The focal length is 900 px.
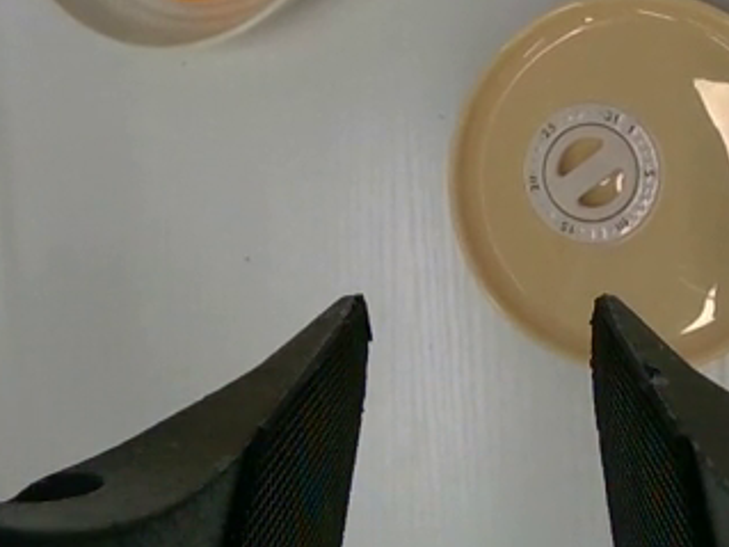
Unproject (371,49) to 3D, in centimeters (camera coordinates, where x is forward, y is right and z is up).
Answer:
(31.7, 0.3, 8.0)

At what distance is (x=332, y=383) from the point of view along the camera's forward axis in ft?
0.378

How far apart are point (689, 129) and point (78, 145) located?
0.875 feet

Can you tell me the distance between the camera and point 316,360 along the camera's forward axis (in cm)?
11.2

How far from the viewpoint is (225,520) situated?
2.87 inches

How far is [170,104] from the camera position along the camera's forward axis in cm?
37.3

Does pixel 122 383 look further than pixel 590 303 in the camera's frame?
Yes

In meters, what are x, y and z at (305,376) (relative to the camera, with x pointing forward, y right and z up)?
(0.107, -0.006, -0.012)

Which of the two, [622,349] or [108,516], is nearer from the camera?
[108,516]

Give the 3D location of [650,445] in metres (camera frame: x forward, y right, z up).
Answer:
(0.092, 0.030, -0.018)

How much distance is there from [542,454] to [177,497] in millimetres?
243

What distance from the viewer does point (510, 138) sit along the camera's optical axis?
0.920 feet

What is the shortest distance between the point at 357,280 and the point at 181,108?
0.105 meters

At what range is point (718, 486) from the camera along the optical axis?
0.073 m

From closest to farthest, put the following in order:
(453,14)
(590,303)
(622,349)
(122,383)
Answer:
1. (622,349)
2. (590,303)
3. (453,14)
4. (122,383)

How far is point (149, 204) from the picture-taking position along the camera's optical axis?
1.264 feet

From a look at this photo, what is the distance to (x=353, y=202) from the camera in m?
0.329

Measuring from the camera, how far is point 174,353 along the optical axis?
38.6cm

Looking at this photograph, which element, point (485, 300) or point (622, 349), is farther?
point (485, 300)

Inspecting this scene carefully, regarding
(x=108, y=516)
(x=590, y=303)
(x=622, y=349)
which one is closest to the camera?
(x=108, y=516)

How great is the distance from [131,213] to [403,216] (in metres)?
0.132

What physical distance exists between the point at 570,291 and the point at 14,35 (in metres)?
0.286

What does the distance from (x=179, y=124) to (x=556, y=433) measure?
19.3 centimetres
